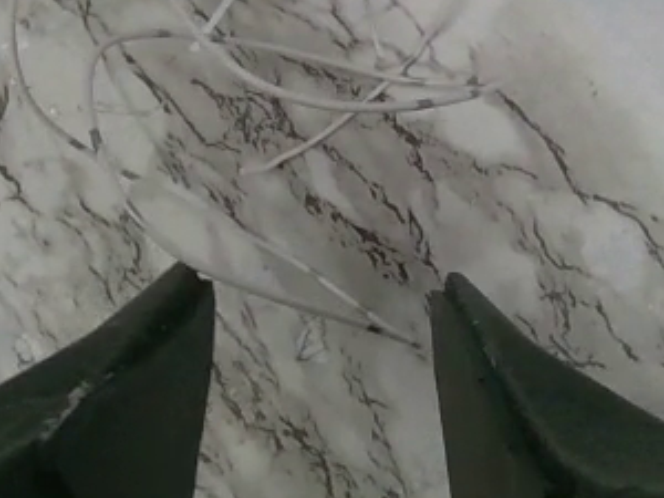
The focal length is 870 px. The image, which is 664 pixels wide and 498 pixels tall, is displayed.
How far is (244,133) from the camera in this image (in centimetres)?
19.8

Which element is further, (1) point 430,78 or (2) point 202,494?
(2) point 202,494

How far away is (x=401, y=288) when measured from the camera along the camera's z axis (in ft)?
0.660

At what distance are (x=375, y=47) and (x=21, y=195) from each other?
0.297 feet

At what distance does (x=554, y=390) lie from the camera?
93 millimetres

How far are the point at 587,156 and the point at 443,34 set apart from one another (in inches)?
1.66

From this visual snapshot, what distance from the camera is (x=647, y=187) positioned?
19.2 centimetres

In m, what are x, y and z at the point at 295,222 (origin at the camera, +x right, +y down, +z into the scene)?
(-0.008, -0.006, 0.201)

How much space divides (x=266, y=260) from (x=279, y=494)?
0.188 ft

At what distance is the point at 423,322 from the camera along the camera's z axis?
20.2 centimetres

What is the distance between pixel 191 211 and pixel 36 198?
0.037 meters

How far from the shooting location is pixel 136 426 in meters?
0.104

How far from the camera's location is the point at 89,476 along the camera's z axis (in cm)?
8.7

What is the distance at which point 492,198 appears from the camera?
195 millimetres

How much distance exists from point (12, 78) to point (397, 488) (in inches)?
5.20

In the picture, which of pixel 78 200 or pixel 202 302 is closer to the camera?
pixel 202 302

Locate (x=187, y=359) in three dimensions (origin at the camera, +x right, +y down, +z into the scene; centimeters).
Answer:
(-2.2, 1.7, 13.5)

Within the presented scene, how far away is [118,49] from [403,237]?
0.257 feet

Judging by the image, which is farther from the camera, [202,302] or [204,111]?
[204,111]

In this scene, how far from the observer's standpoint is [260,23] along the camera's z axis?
0.193m

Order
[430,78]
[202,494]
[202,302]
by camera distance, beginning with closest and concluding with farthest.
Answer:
[202,302], [430,78], [202,494]

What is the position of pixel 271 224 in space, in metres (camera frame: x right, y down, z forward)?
(-0.014, -0.006, 0.201)

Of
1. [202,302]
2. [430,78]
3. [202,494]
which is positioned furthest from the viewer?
[202,494]
